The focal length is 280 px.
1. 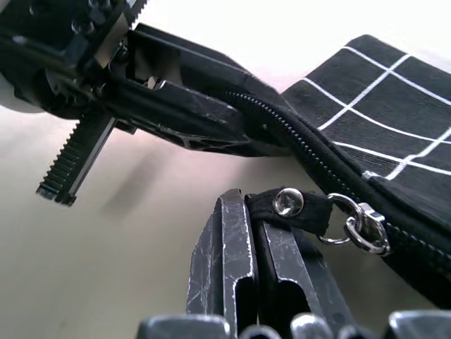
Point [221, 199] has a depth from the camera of 8.2 centimeters.
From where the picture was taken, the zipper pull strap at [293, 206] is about 7.2 centimeters away.
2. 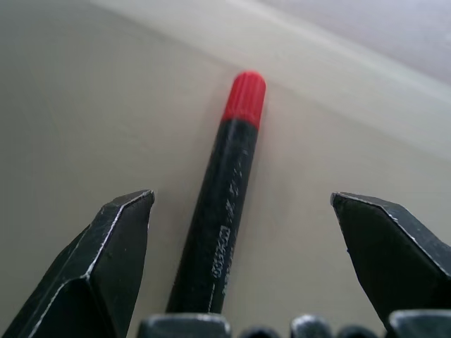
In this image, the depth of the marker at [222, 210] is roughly 10.4 centimeters.
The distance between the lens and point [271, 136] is 13.6 centimeters.
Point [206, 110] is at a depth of 13.4 centimeters.
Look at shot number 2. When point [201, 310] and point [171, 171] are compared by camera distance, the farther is point [171, 171].
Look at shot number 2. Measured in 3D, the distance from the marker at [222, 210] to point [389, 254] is 5.5 centimeters.
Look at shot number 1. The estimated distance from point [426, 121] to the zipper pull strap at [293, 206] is 10.8 centimeters.
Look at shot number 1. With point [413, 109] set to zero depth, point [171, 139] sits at -3.0 centimeters.
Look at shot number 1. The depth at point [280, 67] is 17.6 centimeters.
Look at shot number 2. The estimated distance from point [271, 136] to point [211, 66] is 4.8 centimeters.
